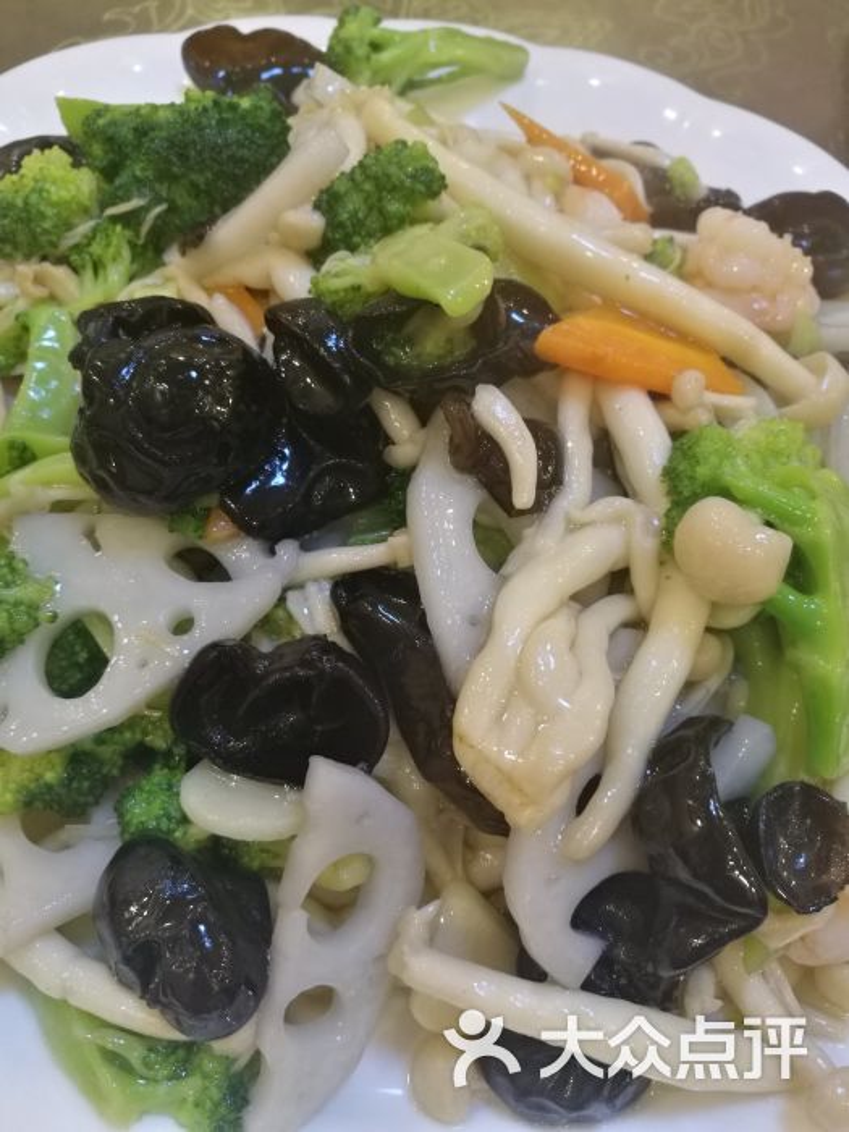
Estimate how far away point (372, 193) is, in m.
0.210
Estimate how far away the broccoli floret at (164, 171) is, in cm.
24.0
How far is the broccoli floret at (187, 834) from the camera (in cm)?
17.2
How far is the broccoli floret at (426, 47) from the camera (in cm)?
27.2
